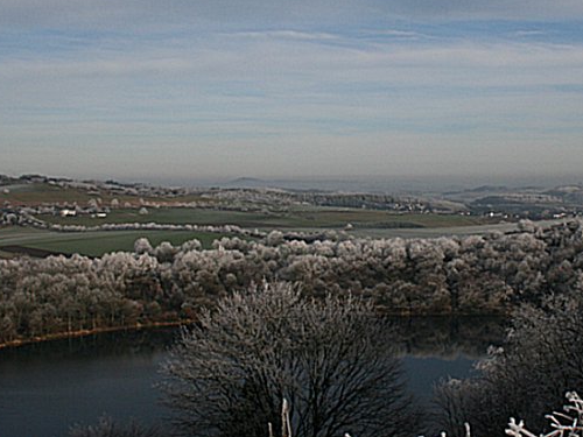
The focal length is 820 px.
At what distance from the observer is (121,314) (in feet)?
115

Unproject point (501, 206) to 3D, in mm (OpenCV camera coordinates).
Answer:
(14436, -783, 54986)

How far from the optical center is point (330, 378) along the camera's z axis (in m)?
14.4

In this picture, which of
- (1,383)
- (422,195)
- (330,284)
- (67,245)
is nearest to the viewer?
(1,383)

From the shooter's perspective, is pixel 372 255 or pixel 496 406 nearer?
pixel 496 406

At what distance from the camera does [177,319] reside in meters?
35.9

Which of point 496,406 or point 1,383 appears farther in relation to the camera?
point 1,383

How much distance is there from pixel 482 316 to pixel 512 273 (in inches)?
110

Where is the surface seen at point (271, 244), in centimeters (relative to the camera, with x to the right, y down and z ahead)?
(-106, 139, 4466)

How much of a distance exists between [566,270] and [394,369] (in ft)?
63.1

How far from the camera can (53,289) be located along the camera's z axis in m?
34.3

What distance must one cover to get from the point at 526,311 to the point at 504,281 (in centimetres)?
1929

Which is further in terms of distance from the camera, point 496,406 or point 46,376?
point 46,376

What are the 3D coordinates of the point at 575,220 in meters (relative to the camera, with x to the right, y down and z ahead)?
(14.27, 0.14, 40.03)

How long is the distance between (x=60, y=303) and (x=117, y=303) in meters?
2.28

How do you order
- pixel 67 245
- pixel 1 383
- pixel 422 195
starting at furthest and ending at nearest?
pixel 422 195 > pixel 67 245 > pixel 1 383

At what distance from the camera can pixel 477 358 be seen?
2546 cm

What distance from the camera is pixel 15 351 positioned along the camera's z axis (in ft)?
98.8

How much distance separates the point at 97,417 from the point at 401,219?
34.1m

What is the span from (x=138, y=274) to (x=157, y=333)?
17.2ft

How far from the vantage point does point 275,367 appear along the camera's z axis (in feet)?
43.8

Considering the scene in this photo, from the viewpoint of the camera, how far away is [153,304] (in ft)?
119

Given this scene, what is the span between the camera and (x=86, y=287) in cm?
3500
